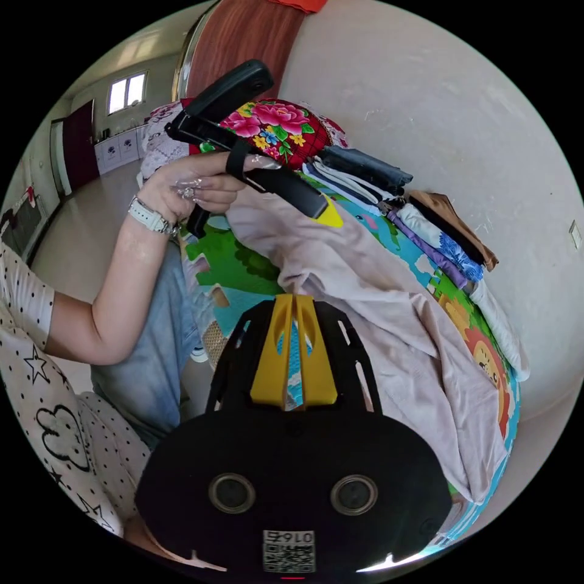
Give the depth of the surface at <243, 236> relative to the camera. Report lengths in cm. No need to be exact. 37
Check which of the surface at <431, 284> and the surface at <391, 160> is farther from the camera. surface at <391, 160>
The surface at <260, 233> is how far from the camera? Report lengths in cm. No need to be exact. 37
